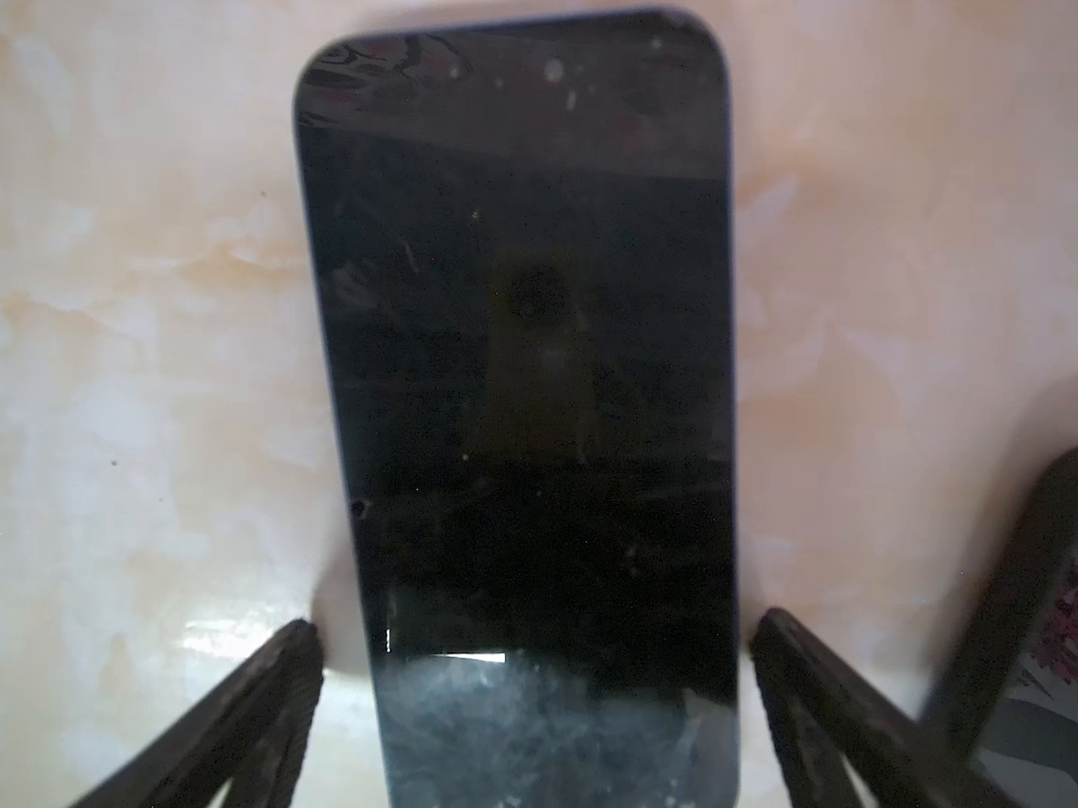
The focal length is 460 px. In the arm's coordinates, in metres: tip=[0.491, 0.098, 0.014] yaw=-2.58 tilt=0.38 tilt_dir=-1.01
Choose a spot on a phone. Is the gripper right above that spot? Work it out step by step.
Phone: pixel (514, 157)
Going straight down, the gripper lands at: (528, 639)
Error right in the image: about -0.003 m
Error up in the image: about 0.086 m
Image right, in the arm's axes = (cos(yaw), sin(yaw)) = (cos(-2.58), sin(-2.58)) = (-0.846, -0.533)
Image up, in the arm's axes = (-sin(yaw), cos(yaw)) = (0.533, -0.846)
Move = error right * image right + error up * image up = -0.003 * (-0.846, -0.533) + 0.086 * (0.533, -0.846) = (0.048, -0.071) m
Target = tip + move = (0.491, 0.098) + (0.048, -0.071) = (0.539, 0.027) m
Distance to move = sqrt(0.048^2 + (-0.071)^2) = 0.086 m
Lined up (within 0.02 m)? 0.086 >= 0.02, so no
